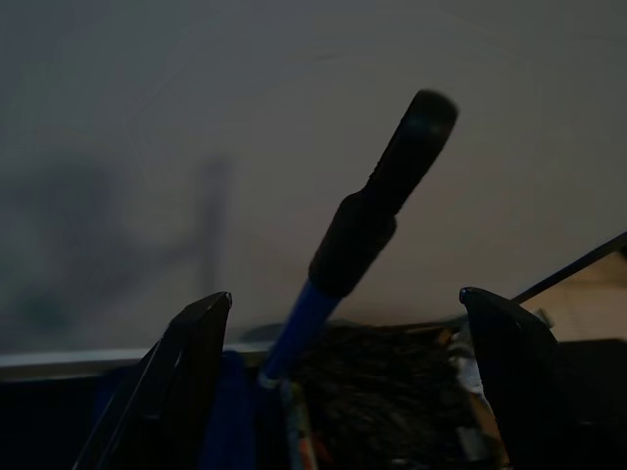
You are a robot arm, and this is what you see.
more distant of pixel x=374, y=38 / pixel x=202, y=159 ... pixel x=202, y=159
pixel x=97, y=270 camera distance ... 37.1 centimetres
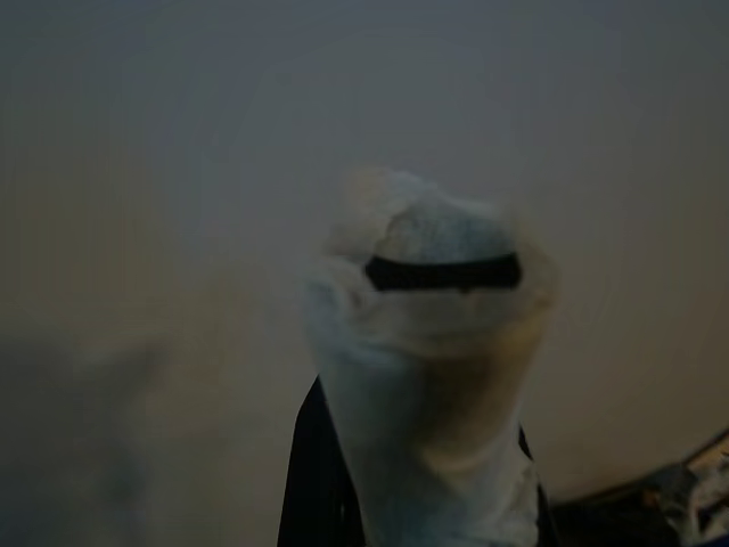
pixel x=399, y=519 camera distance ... 6.4 centimetres
